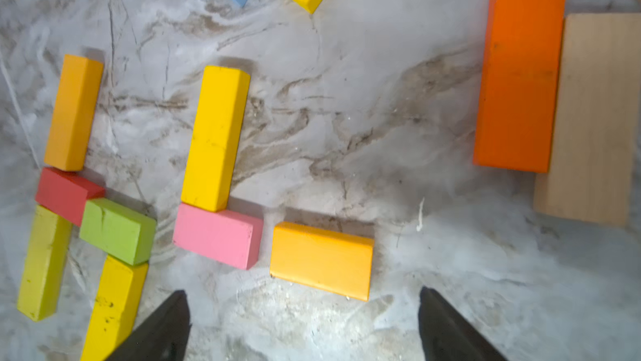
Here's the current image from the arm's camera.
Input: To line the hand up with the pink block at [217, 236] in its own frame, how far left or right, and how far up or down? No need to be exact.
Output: The in-plane displacement from the gripper axis to the pink block at [217, 236] amounts to 59 mm to the left and 41 mm down.
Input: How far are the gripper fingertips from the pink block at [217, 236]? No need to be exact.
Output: I estimate 103 mm.
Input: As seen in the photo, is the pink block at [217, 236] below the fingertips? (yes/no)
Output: No.
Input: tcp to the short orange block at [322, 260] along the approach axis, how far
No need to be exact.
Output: Approximately 52 mm.
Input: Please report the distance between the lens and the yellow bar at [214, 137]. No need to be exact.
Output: The camera is 185 mm from the yellow bar at [214, 137].
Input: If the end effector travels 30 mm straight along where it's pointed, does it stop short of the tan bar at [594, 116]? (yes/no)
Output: Yes.
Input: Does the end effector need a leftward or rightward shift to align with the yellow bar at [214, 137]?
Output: Looks like left.
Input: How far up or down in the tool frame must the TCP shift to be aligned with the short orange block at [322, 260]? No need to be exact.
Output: The up/down move of the end effector in its own frame that lines it up with the short orange block at [322, 260] is 37 mm down.
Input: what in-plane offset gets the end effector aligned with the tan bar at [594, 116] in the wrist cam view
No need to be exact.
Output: Correction is 131 mm to the right and 44 mm up.
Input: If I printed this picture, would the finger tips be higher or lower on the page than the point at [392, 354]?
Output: The finger tips are higher in the picture.
